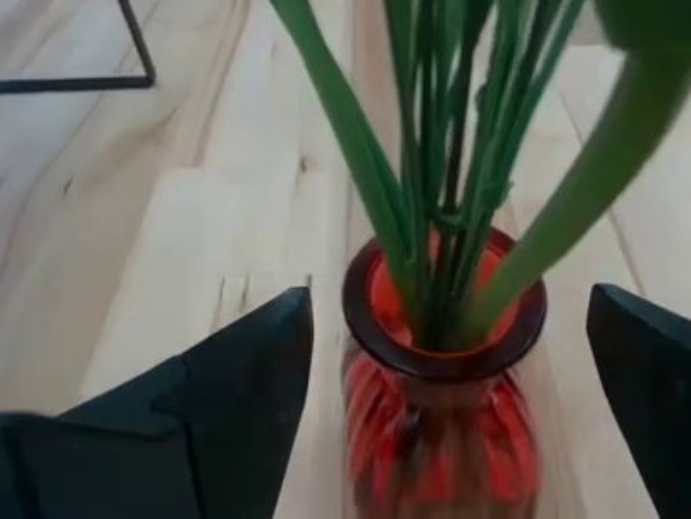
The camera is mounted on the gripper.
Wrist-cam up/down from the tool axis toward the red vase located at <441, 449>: down
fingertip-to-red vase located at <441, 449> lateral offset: left 2mm
